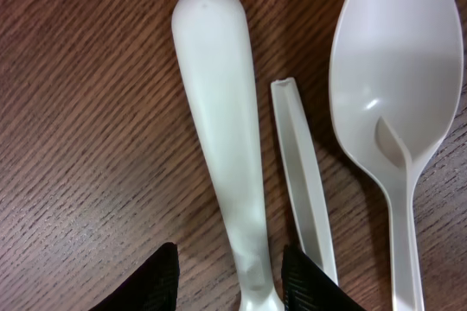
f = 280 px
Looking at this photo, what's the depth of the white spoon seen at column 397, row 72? approximately 8.3 centimetres
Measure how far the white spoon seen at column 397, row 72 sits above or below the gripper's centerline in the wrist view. 5.9 centimetres up
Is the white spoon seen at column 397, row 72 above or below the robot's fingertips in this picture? above
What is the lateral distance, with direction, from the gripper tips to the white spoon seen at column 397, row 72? 5.0 centimetres to the right
